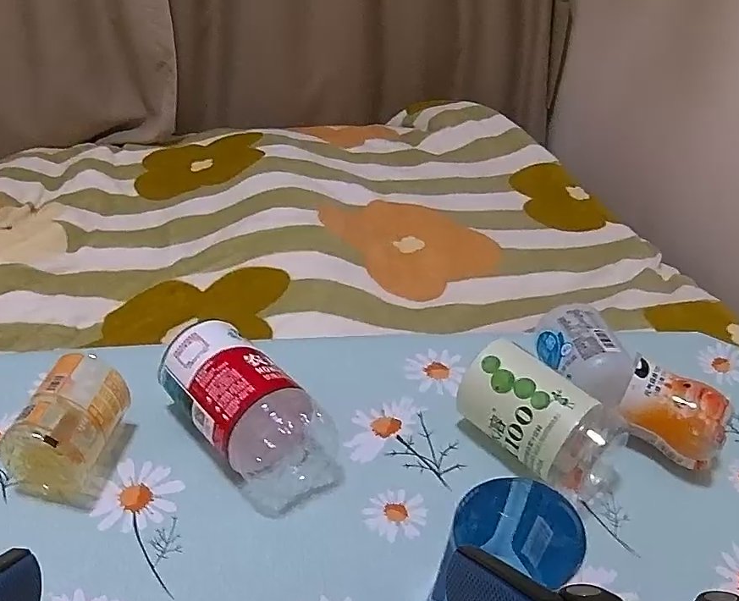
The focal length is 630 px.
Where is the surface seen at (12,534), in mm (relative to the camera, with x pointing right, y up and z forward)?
(-212, -137, 315)

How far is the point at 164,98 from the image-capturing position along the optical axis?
1.275m

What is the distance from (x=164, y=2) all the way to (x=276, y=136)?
0.379m

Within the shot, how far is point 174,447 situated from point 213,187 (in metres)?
0.800

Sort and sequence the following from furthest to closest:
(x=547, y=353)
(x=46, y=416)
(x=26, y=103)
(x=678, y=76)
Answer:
(x=26, y=103) > (x=678, y=76) > (x=547, y=353) > (x=46, y=416)

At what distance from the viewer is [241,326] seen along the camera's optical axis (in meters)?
0.771

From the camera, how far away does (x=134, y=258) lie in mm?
941

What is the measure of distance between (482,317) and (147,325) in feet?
1.483

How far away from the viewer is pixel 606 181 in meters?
1.379

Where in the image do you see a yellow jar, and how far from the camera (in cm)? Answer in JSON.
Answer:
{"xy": [66, 425], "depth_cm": 32.8}

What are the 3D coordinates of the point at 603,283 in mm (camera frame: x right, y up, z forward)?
(356, 35, 915)

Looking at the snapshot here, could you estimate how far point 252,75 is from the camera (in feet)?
4.800

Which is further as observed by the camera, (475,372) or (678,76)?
(678,76)

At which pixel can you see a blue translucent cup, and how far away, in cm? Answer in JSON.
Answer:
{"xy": [541, 526], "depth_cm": 28.7}

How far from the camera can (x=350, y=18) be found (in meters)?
1.441

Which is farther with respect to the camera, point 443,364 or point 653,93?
point 653,93

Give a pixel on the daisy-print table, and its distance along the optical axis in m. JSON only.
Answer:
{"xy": [223, 586], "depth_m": 0.309}

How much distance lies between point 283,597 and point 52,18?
1.330 metres

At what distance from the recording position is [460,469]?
39.8cm

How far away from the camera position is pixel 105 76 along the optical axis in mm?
1280
